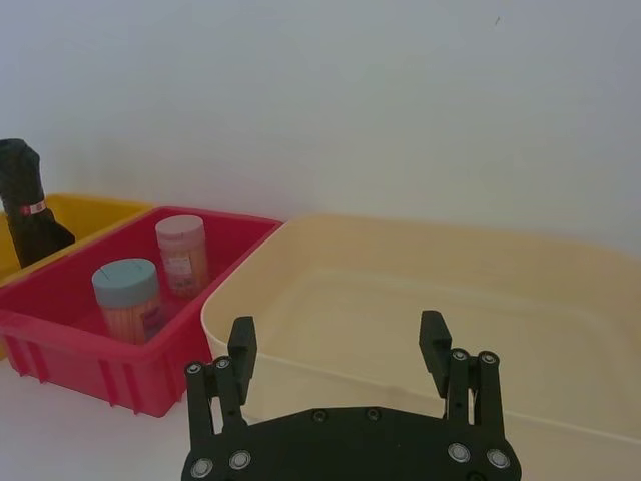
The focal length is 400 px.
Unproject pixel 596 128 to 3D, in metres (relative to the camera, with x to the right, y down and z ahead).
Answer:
(0.250, -0.102, 0.354)

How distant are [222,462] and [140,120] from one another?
19.18 inches

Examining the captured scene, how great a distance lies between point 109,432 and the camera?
0.292 metres

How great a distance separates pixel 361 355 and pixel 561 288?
8.99 inches

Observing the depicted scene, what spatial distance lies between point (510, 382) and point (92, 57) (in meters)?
0.572

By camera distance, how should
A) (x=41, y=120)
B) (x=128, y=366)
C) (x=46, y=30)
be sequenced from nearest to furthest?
(x=128, y=366) → (x=46, y=30) → (x=41, y=120)

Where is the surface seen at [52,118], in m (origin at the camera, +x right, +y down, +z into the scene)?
(-0.364, -0.164, 0.526)

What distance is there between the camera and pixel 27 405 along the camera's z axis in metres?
0.309

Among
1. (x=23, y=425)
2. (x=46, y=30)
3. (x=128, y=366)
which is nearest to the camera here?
(x=128, y=366)

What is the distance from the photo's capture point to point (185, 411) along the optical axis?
1.011 ft

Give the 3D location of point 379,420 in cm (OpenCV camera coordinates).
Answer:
(1.6, 5.2, 11.3)

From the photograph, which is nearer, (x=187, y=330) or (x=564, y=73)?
(x=187, y=330)

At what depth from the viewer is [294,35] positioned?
40.2cm

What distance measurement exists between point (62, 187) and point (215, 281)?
38.8 centimetres

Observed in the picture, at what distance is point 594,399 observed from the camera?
0.305m

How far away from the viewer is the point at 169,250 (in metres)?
0.409

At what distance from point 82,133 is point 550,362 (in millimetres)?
605

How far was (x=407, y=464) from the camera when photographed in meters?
0.100

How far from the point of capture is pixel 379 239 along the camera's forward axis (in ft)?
1.509

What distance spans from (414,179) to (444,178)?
0.032 m

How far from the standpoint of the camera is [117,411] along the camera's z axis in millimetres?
307

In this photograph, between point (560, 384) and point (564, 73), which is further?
point (564, 73)

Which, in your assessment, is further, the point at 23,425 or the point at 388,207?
the point at 388,207
